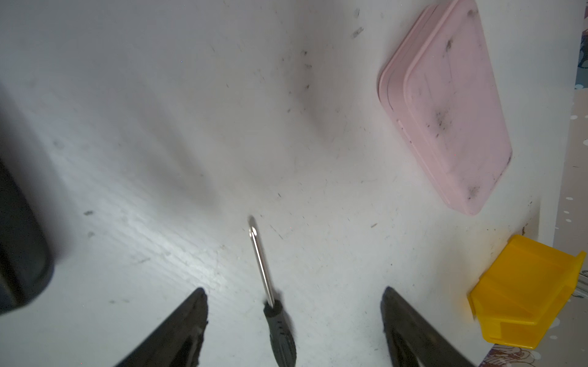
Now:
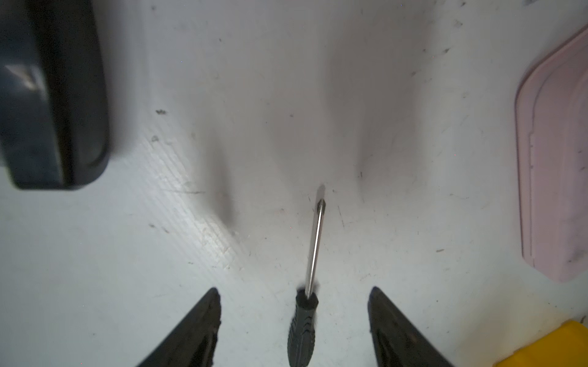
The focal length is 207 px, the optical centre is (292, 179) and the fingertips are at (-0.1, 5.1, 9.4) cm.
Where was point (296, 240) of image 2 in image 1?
[246, 265]
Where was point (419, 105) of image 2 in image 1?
[304, 130]
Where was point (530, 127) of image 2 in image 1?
[394, 115]
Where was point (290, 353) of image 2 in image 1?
[276, 358]
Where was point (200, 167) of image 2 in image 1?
[139, 241]
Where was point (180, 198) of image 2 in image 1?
[130, 271]
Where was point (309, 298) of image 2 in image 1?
[273, 306]
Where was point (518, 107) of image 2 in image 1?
[382, 103]
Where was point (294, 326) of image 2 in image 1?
[271, 334]
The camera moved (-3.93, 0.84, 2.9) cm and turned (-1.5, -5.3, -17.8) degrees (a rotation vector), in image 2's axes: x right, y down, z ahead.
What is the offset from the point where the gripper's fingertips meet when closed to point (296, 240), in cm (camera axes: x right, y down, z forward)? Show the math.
In image 1: (246, 265)
Lens distortion: small
Corrected for the turn = (246, 265) rotated by (1.5, 5.3, 17.8) degrees = (243, 242)
Disparity in x = 243 − 296 = -53 px
Pixels from centre = 243 − 292 = -49 px
Depth = (focal length × move right − pixels from centre × move ahead) ÷ disparity = (207 × (-3.93) − (-49) × 2.9) ÷ (-53) = (-813.51 − (-142.1)) ÷ (-53) = -671.41 ÷ (-53) = 12.7 cm
Right of the camera = (x − centre x) × depth ÷ focal length = (296 − 292) × 12.7 ÷ 207 = 0.2 cm
Down from the camera = (y − centre y) × depth ÷ focal length = (240 − 179) × 12.7 ÷ 207 = 3.7 cm
Offset = (right, down, depth) − fingertips = (0.2, 3.7, 12.7) − (-0.1, 5.1, 9.4) = (0.3, -1.4, 3.3) cm
Between the fingers? no
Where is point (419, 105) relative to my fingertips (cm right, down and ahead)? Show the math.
In image 1: (304, 130)
Lens distortion: small
Corrected for the turn = (304, 130) rotated by (1.5, 5.3, 17.8) degrees = (339, 133)
Disparity in x = 339 − 419 = -80 px
Pixels from centre = 339 − 292 = 47 px
Depth = (focal length × move right − pixels from centre × move ahead) ÷ disparity = (207 × (-3.93) − 47 × 2.9) ÷ (-80) = (-813.51 − 136.3) ÷ (-80) = -949.81 ÷ (-80) = 11.9 cm
Right of the camera ≈ 7.3 cm
Down from the camera ≈ -4.0 cm
Offset = (right, down, depth) − fingertips = (7.3, -4.0, 11.9) − (-0.1, 5.1, 9.4) = (7.4, -9.1, 2.5) cm
Between the fingers? no
